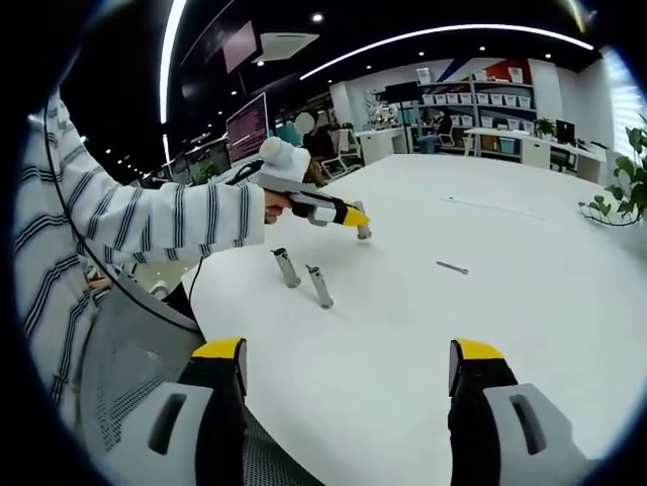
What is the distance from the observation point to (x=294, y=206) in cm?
29.6

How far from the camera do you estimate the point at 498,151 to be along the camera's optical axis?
3330 millimetres

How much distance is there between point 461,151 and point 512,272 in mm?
4879

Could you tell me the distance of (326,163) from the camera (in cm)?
243.4

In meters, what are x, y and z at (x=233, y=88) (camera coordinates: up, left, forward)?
(3.502, 2.310, 3.320)

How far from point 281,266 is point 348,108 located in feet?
20.029

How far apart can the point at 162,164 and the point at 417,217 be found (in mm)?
5985

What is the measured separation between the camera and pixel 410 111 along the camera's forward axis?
3.202 metres

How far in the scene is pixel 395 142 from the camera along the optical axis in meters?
3.525

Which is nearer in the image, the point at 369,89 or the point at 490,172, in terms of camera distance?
the point at 490,172

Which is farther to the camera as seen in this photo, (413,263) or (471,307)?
(413,263)

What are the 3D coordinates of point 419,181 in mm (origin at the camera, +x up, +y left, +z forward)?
(213, -261, 635)

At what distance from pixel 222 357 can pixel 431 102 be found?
18.818ft

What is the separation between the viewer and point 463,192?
0.502 metres

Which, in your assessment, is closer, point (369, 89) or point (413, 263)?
point (413, 263)

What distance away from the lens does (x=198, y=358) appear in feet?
0.339

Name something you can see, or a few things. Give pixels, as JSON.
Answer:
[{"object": "white table", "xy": [526, 305]}]

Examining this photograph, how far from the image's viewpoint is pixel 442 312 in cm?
23.1
